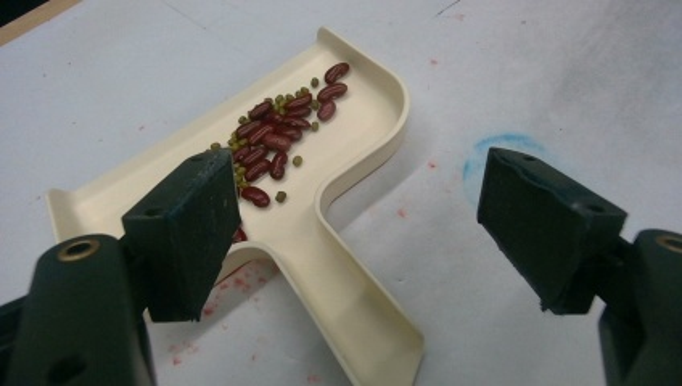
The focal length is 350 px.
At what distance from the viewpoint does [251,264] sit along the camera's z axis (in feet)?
0.51

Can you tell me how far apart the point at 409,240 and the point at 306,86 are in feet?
0.38

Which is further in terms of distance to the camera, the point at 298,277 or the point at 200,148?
the point at 200,148

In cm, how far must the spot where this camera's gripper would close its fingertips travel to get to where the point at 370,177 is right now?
6.1

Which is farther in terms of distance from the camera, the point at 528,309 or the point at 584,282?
the point at 528,309

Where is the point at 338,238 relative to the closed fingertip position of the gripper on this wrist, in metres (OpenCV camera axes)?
(-0.006, 0.023, 0.036)

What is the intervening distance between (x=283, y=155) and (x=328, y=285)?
72 mm

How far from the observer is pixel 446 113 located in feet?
0.59

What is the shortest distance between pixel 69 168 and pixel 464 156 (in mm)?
225

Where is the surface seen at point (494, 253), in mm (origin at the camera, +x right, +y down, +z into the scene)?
(61, 24, 139)

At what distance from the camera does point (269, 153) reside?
0.18 m

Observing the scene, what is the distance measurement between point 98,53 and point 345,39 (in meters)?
0.20

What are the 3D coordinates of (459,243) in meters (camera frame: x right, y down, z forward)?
(0.049, 0.021, 0.144)

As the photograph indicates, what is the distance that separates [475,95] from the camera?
183 mm

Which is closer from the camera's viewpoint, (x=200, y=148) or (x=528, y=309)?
(x=528, y=309)

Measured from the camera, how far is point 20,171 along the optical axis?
21.4 centimetres

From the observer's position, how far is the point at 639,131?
0.513ft

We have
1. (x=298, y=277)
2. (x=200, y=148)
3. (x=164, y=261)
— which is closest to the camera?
(x=164, y=261)

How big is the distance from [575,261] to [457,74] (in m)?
0.15

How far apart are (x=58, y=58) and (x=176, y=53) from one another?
109 mm

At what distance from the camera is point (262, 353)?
13.5 cm

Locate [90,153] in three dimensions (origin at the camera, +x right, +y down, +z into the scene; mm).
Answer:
(-153, -24, 211)

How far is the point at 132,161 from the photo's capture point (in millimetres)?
196

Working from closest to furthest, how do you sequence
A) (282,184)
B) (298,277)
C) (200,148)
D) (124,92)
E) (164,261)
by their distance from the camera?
(164,261), (298,277), (282,184), (200,148), (124,92)

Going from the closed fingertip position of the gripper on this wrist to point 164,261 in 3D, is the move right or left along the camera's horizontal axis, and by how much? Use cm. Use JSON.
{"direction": "left", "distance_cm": 4.1}

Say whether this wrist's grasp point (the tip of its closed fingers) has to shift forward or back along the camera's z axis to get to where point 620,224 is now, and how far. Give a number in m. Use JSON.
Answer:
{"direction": "back", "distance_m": 0.039}

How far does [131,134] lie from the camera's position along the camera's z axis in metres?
0.21
